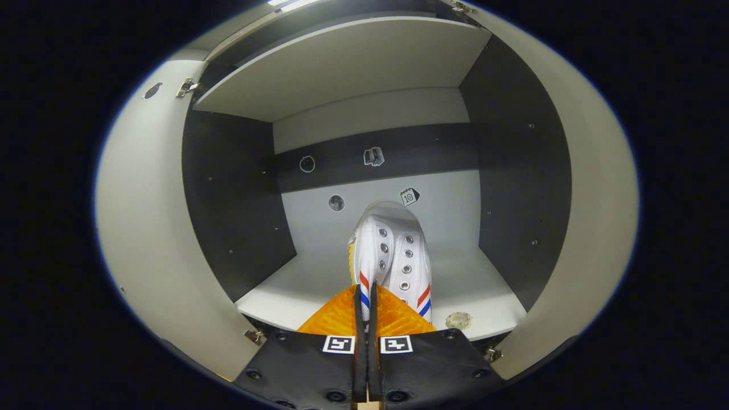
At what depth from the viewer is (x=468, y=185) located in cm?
34.5

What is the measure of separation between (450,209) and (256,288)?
464 mm

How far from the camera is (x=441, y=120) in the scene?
32.1 centimetres

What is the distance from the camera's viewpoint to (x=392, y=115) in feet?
1.12

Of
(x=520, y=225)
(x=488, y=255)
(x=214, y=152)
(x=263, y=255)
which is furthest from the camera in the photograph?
(x=263, y=255)

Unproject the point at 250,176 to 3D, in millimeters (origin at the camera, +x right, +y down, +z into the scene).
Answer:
(-251, -82, 337)

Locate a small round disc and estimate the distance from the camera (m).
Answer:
(458, 319), 0.176 m

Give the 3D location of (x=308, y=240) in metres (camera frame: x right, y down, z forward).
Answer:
(-0.148, 0.094, 0.458)

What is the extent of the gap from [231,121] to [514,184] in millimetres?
533

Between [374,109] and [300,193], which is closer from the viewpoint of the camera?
[374,109]

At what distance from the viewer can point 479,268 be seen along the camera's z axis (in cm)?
28.5

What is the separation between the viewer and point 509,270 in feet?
0.69

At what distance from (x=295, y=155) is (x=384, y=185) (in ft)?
0.77

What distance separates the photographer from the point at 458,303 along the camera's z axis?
0.21 meters

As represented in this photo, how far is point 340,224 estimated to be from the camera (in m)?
0.43

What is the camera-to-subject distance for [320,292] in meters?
0.29

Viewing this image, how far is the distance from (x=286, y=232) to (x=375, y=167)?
29.8 centimetres

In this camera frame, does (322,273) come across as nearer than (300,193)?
Yes
